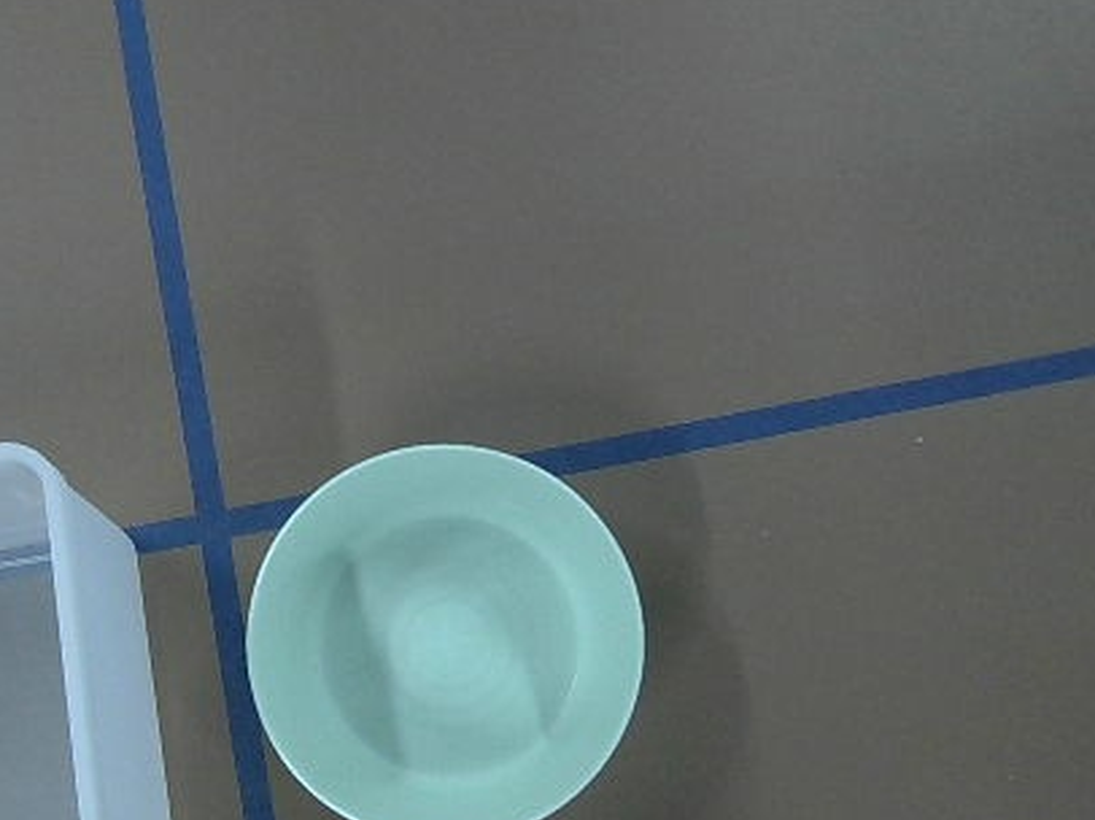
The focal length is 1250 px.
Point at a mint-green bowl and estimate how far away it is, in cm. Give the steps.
Location: (443, 610)
Edge pixels: (249, 644), (643, 644)
Apparent size = 643 − 249 = 394 px
Physical size ≈ 12.0 cm
Depth = focal length × physical size / apparent size = 1250 × 12.0 / 394 = 38.1 cm
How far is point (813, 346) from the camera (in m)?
0.430
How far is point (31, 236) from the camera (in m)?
0.442
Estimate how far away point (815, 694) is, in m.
0.415
